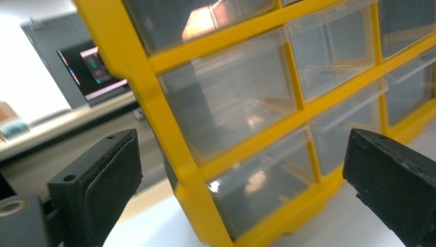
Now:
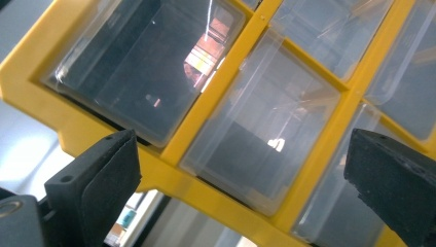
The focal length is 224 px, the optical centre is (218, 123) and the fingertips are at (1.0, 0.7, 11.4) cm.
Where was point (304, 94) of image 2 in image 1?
[271, 98]
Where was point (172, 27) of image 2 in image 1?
out of view
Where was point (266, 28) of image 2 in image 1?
[281, 25]
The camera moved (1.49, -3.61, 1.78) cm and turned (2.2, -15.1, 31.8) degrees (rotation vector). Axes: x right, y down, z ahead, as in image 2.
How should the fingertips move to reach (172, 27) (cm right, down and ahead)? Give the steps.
In image 1: out of view, so can't triangulate
Depth ~ 15.1 cm
Right of the camera = (x - centre x) * depth / focal length = (172 - 218) * 15.1 / 224 = -3.1 cm
Down from the camera = (y - centre y) * depth / focal length = (27 - 123) * 15.1 / 224 = -6.5 cm
Offset = (right, down, depth) - fingertips = (-3.1, -6.5, 15.1) - (1.0, 0.7, 11.4) = (-4.1, -7.2, 3.7) cm
Between the fingers? no
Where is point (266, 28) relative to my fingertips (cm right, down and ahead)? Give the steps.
In image 1: (281, 25)
Lens distortion: small
With the camera's turn undone = (281, 25) rotated by (-2.2, 15.1, -31.8) degrees = (280, -8)
Parallax in y = -8 - 28 = -36 px
Pixels from centre = -8 - 123 = -131 px
Depth = (focal length * move down - pixels from centre * move ahead) / parallax = (224 * (-3.61) - (-131) * 1.78) / (-36) = (-808.64 - (-233.18)) / (-36) = -575.46 / (-36) = 16.0 cm
Right of the camera = (x - centre x) * depth / focal length = (266 - 218) * 16.0 / 224 = 3.4 cm
Down from the camera = (y - centre y) * depth / focal length = (28 - 123) * 16.0 / 224 = -6.8 cm
Offset = (right, down, depth) - fingertips = (3.4, -6.8, 16.0) - (1.0, 0.7, 11.4) = (2.4, -7.5, 4.6) cm
Between the fingers? no
